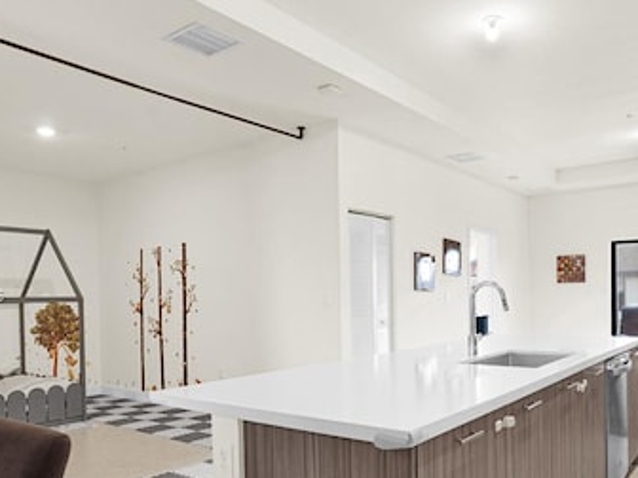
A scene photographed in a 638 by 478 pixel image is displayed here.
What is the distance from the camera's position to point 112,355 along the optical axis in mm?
7279

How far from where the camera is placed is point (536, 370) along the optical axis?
205 centimetres

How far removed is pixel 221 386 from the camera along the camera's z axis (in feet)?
6.37

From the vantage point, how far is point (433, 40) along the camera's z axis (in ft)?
13.1

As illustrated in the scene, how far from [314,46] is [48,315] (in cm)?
401

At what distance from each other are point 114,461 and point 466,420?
3.36 m

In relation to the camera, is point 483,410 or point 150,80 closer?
point 483,410

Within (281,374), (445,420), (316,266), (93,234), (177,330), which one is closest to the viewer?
(445,420)

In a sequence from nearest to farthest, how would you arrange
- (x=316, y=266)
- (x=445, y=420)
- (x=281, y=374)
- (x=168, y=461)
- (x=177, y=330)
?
(x=445, y=420)
(x=281, y=374)
(x=168, y=461)
(x=316, y=266)
(x=177, y=330)

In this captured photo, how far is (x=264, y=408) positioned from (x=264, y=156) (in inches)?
172

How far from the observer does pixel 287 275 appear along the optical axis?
537 centimetres

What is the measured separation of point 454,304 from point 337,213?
2.39m

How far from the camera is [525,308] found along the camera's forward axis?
8324 millimetres

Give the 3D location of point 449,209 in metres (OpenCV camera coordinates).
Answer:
(1.55, -0.33, 6.72)

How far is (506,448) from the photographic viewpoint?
173cm

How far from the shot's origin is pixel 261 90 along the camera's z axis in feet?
14.4

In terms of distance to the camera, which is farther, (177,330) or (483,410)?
(177,330)

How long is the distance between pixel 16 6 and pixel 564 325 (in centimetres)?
758

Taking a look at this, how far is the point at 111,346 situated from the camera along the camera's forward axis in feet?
24.0

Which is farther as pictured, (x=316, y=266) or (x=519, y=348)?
(x=316, y=266)

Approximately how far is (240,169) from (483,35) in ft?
9.41

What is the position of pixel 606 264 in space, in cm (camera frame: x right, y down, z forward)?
(412, 38, 786)

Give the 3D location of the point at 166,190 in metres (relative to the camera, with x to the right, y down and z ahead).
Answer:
(-1.70, -0.51, 6.76)
